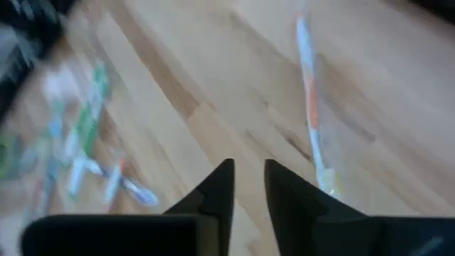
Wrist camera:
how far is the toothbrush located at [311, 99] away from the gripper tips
13.3 centimetres.

